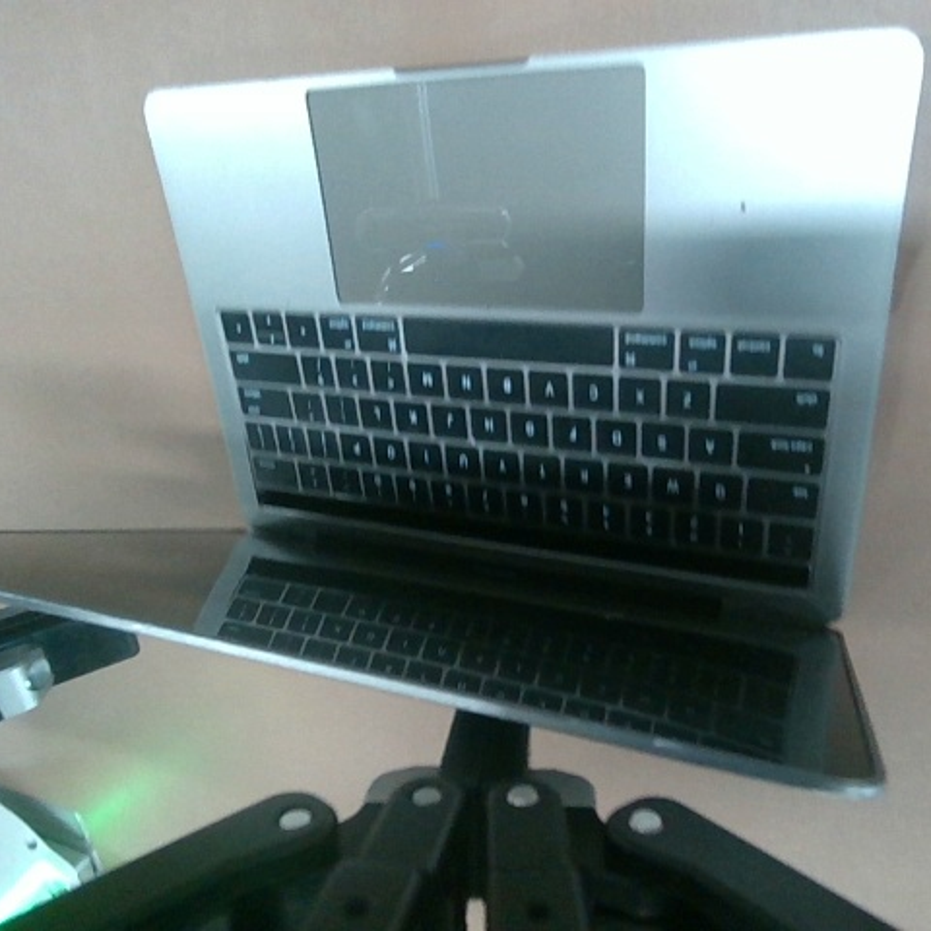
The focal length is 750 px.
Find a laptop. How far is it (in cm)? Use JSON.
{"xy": [540, 315], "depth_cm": 29.4}
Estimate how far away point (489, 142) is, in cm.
27.4
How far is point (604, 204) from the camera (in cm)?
26.8
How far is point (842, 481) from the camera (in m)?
0.278
